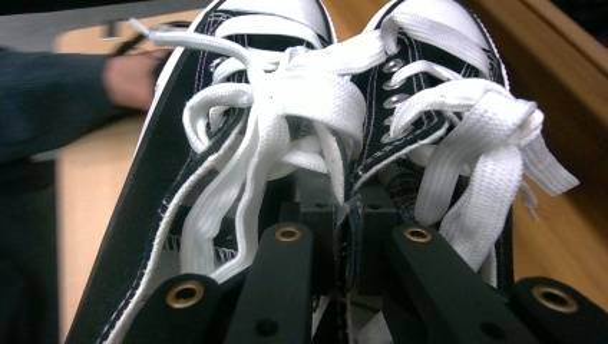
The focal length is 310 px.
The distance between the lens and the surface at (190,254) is 0.10 meters.
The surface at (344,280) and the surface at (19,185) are 0.50 meters apart.
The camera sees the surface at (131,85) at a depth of 0.38 meters.
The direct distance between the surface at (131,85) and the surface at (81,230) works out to 0.18 meters.
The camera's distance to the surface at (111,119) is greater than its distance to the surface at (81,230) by 0.07 meters.
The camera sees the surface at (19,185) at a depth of 0.40 meters.
